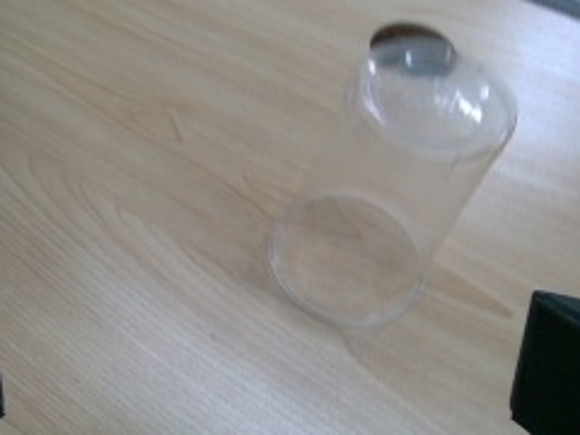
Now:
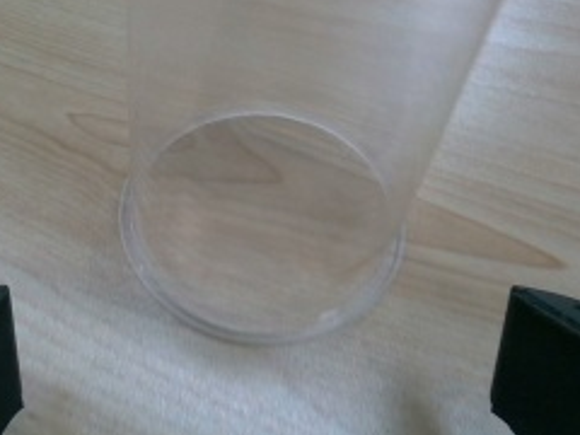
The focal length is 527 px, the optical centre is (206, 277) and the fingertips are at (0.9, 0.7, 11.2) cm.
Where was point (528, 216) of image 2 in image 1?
[497, 284]
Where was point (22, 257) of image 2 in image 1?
[214, 254]
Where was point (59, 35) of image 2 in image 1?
[240, 125]
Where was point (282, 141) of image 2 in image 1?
[364, 216]
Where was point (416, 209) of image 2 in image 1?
[432, 267]
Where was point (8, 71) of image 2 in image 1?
[210, 143]
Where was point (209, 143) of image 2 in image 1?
[323, 209]
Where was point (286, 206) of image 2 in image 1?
[361, 253]
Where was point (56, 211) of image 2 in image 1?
[233, 232]
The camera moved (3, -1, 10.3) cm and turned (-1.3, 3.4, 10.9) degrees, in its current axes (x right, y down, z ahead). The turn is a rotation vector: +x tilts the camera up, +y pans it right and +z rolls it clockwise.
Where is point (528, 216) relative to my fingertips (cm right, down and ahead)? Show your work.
In image 1: (497, 284)
Lens distortion: small
With the camera's turn undone = (497, 284) rotated by (1.3, -3.4, -10.9) degrees = (453, 221)
Disparity in x = 453 - 528 = -75 px
Pixels from centre = 453 - 206 = 247 px
Depth = (focal length * move right - pixels from centre * move ahead) / disparity = (527 * 3 - 247 * 10.3) / (-75) = (1581 - 2544.1) / (-75) = -963.1 / (-75) = 12.8 cm
Right of the camera = (x - centre x) * depth / focal length = (528 - 206) * 12.8 / 527 = 7.8 cm
Down from the camera = (y - centre y) * depth / focal length = (216 - 277) * 12.8 / 527 = -1.5 cm
From the fingertips = (right, down, depth) - fingertips = (7.8, -1.5, 12.8) - (0.9, 0.7, 11.2) = (6.9, -2.2, 1.6) cm
Would the fingertips close on that exact spot? no
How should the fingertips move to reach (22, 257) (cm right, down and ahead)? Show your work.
In image 1: (214, 254)
Lens distortion: small
With the camera's turn undone = (214, 254) rotated by (1.3, -3.4, -10.9) degrees = (177, 244)
Disparity in x = 177 - 22 = 155 px
Pixels from centre = 177 - 206 = -29 px
Depth = (focal length * move right - pixels from centre * move ahead) / disparity = (527 * 3 - (-29) * 10.3) / 155 = (1581 - (-298.7)) / 155 = 1879.7 / 155 = 12.1 cm
Right of the camera = (x - centre x) * depth / focal length = (22 - 206) * 12.1 / 527 = -4.2 cm
Down from the camera = (y - centre y) * depth / focal length = (257 - 277) * 12.1 / 527 = -0.5 cm
From the fingertips = (right, down, depth) - fingertips = (-4.2, -0.5, 12.1) - (0.9, 0.7, 11.2) = (-5.1, -1.2, 0.9) cm
Would the fingertips close on that exact spot? no
